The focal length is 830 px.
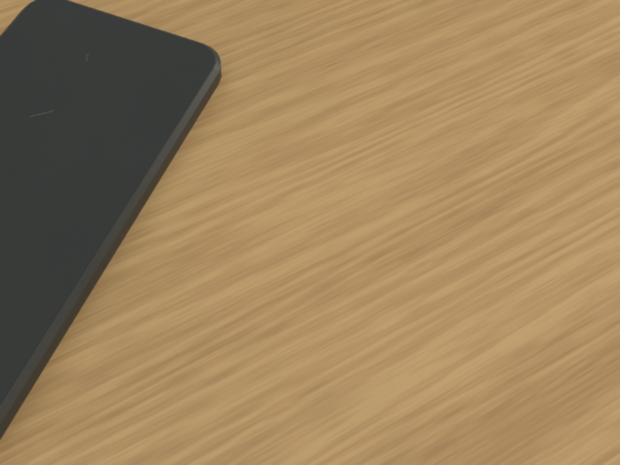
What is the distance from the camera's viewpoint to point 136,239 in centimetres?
23.8

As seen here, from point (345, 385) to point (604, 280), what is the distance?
0.268ft

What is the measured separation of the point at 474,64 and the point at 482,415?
0.124 meters

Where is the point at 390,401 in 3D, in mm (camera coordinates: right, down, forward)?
(21, 43, 215)

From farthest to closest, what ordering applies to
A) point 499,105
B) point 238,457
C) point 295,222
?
1. point 499,105
2. point 295,222
3. point 238,457

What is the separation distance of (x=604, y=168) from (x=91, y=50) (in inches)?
6.52

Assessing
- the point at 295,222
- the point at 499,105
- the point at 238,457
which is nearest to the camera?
the point at 238,457

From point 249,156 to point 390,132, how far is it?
45 mm

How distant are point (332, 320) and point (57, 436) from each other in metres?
0.076

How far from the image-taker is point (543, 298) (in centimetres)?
23.3

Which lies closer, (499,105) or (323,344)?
(323,344)

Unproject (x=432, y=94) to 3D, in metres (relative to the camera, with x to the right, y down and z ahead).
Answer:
(0.040, -0.045, 0.273)

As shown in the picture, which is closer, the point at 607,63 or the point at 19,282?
the point at 19,282

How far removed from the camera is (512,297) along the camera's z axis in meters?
0.233

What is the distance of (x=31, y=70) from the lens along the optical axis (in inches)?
10.22

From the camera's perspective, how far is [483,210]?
24.9cm

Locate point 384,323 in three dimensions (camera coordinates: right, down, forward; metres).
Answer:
(0.020, 0.025, 0.227)

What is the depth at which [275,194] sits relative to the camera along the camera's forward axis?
24.8 cm

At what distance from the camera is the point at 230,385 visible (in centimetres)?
21.5

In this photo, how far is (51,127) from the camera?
24.8cm

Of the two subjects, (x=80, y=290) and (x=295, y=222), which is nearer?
(x=80, y=290)

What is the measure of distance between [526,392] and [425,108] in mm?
99

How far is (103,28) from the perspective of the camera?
0.889ft
